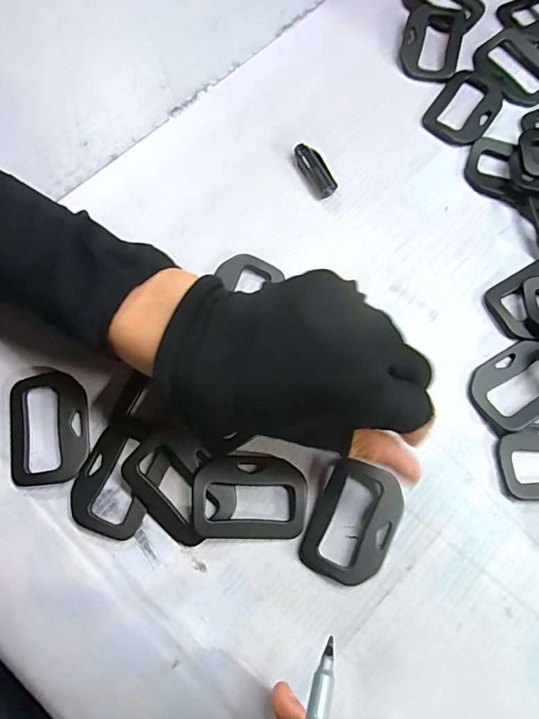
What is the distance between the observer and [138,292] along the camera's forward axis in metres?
0.195

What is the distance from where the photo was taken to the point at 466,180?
31.0 cm

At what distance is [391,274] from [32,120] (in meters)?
0.268

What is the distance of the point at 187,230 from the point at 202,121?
86 mm

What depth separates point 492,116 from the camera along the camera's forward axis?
0.322 meters

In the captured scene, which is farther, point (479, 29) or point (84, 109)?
point (479, 29)

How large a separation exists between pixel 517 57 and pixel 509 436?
0.288 m

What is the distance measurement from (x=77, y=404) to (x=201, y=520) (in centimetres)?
9.6

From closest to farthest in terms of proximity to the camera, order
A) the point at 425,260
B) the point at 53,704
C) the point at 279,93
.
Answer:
1. the point at 53,704
2. the point at 425,260
3. the point at 279,93

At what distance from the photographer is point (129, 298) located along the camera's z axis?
19.4cm

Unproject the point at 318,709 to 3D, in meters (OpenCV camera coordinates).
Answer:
(0.019, 0.138, 0.178)

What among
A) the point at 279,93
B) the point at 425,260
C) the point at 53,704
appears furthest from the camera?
the point at 279,93

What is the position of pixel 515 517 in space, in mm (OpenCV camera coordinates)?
(135, 87, 248)

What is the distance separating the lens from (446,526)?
0.801ft

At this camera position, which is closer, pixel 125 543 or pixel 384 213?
pixel 125 543

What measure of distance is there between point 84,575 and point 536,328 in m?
0.292

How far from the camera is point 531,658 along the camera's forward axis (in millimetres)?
229

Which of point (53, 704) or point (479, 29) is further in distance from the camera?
point (479, 29)

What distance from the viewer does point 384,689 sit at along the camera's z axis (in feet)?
0.730

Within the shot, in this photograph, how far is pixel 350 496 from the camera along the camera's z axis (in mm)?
248

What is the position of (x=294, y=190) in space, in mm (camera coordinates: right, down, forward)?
(17, -112, 299)

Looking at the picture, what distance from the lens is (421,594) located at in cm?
23.4

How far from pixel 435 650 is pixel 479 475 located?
0.092 meters
